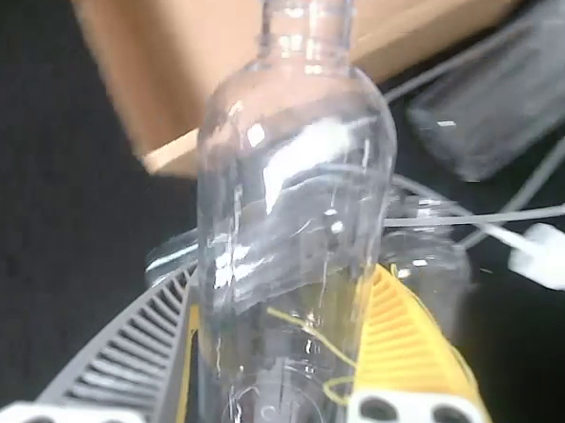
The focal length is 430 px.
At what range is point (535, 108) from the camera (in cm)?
18.7

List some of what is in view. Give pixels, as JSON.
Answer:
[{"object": "clear plastic bottle", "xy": [296, 207]}]

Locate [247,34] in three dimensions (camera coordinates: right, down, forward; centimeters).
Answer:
(-1.8, -9.1, 22.2)

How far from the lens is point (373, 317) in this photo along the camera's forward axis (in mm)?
106

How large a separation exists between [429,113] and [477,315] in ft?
0.30

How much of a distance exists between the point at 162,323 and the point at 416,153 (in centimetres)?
14.9

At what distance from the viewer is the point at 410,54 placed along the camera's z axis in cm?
17.8

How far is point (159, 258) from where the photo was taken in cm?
22.9

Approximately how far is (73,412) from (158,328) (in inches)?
1.11

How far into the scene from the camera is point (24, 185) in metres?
0.25

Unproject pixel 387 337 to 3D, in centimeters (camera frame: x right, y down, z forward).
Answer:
(2.4, 2.9, 9.9)

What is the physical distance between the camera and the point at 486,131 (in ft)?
0.63

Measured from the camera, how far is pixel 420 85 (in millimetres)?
202

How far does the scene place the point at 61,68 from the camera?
245mm

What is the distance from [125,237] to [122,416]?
0.17 metres

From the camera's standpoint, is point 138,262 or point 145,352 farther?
point 138,262

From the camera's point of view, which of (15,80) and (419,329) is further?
(15,80)
